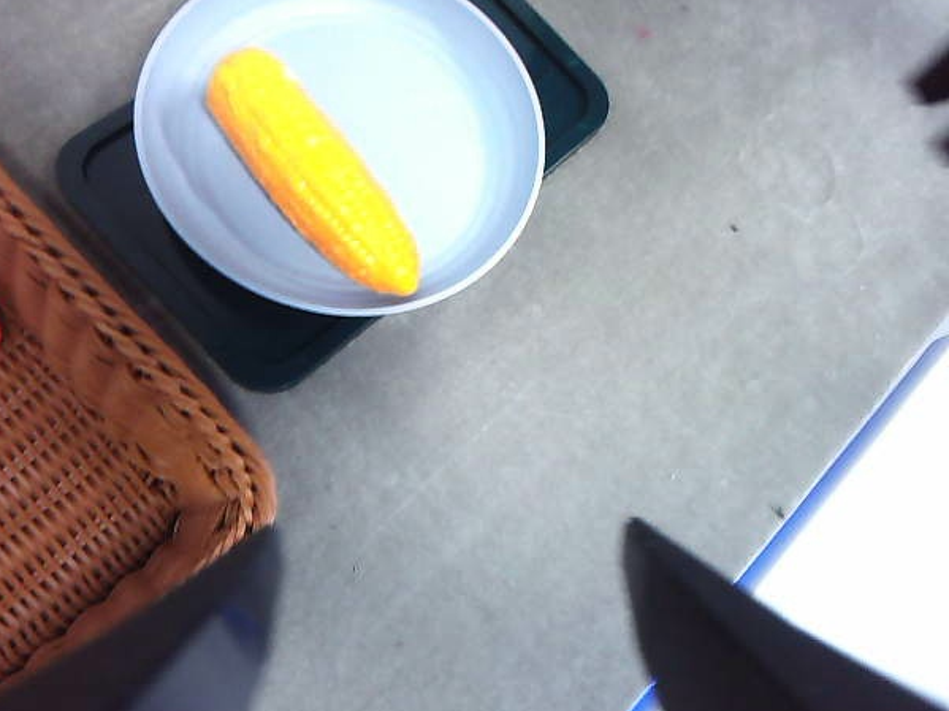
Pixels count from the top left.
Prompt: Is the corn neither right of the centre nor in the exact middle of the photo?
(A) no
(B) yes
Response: (B) yes

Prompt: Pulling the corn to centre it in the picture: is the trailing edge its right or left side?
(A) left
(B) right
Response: (A) left

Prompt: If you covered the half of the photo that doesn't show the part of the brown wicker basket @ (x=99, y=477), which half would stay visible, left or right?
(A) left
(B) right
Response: (A) left

